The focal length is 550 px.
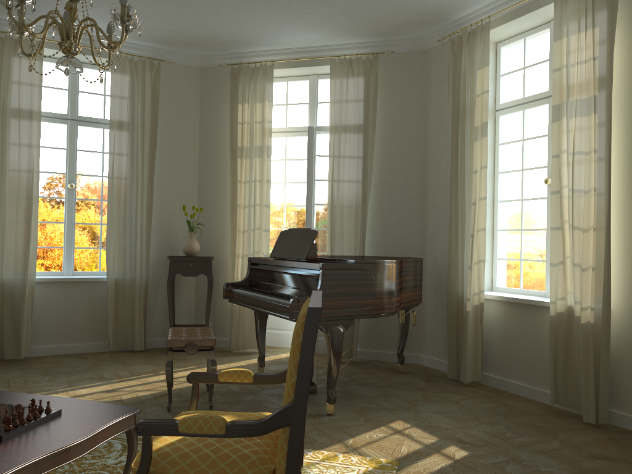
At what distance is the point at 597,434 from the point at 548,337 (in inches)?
36.3

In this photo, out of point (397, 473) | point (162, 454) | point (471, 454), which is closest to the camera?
point (162, 454)

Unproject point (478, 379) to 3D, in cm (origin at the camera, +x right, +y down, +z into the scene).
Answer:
(150, 131, 505)

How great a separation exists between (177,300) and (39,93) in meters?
2.79

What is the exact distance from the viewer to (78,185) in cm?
651

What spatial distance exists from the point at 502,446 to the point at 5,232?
5.19m

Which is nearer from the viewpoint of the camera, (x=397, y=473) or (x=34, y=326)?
(x=397, y=473)

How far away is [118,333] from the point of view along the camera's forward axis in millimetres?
6337

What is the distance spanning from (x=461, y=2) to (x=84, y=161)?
455 centimetres

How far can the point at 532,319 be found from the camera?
4.76 metres

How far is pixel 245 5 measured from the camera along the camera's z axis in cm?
531

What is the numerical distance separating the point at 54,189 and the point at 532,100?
5.30m

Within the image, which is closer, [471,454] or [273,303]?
[471,454]

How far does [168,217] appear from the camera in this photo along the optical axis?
670 cm

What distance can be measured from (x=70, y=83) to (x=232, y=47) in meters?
1.96

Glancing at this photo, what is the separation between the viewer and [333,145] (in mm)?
6145

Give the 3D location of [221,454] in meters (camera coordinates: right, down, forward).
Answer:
(-0.33, 0.76, 1.90)

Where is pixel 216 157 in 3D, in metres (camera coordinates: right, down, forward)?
(-1.23, -0.99, 6.81)

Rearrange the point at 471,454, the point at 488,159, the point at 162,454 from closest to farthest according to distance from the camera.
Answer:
the point at 162,454 < the point at 471,454 < the point at 488,159

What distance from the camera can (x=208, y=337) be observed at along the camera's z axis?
4221mm

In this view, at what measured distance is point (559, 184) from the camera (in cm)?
437

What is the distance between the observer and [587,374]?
407cm
